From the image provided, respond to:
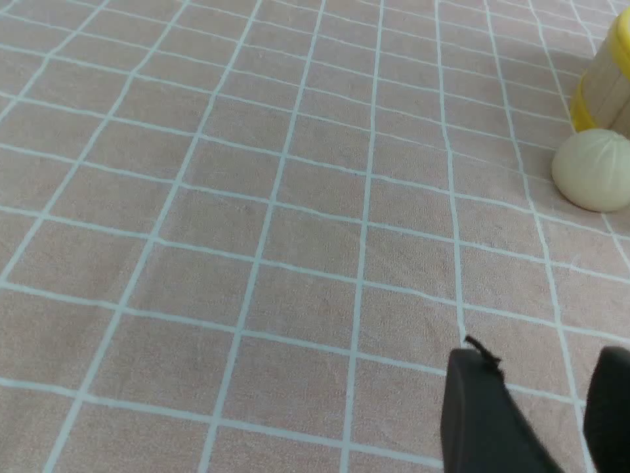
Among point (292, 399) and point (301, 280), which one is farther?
point (301, 280)

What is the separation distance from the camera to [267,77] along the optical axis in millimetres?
388

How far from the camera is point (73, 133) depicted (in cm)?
30.4

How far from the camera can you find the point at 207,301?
0.246m

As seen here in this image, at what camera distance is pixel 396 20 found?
1.658 feet

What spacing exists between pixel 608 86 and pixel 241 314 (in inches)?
11.75

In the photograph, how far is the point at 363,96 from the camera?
0.399m

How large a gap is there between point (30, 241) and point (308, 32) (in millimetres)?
280

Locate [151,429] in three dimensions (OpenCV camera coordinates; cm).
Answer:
(-5.6, 6.6, 20.2)

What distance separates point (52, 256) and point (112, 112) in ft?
0.361

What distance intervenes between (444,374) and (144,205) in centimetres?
15.5

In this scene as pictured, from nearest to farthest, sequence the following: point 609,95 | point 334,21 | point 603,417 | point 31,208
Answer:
point 603,417 < point 31,208 < point 609,95 < point 334,21

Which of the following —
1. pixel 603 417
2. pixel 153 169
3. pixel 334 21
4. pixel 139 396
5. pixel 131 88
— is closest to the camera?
pixel 603 417

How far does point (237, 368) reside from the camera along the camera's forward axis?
22.7 cm

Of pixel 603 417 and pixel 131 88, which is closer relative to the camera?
pixel 603 417

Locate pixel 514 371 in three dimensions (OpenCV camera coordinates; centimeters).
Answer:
(8.6, 5.8, 25.7)

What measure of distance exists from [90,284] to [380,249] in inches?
5.31

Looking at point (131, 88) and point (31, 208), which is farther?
point (131, 88)

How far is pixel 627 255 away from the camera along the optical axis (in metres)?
0.335

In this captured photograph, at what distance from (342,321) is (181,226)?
0.087 metres

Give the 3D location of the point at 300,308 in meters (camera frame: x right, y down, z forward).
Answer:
(-0.006, 0.031, 0.255)

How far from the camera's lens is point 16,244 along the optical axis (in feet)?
0.806

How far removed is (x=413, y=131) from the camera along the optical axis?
1.247ft
